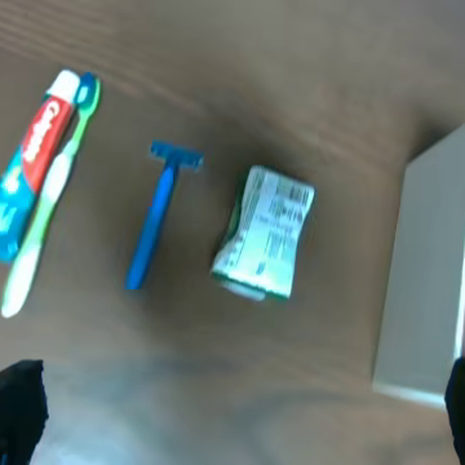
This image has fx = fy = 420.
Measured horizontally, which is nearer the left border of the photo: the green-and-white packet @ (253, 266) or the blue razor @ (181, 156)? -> the blue razor
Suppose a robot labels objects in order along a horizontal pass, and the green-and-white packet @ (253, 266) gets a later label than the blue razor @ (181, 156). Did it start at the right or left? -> left
